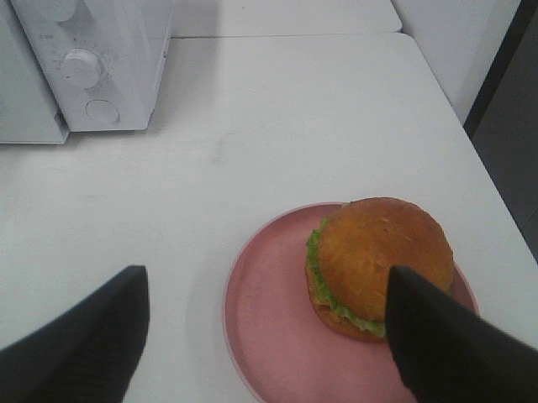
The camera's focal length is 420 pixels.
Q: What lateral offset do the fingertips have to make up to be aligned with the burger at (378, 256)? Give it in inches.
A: right by 3.1 in
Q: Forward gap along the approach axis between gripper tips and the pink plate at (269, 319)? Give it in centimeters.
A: 19.7 cm
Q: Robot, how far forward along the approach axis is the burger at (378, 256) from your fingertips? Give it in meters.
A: 0.154 m
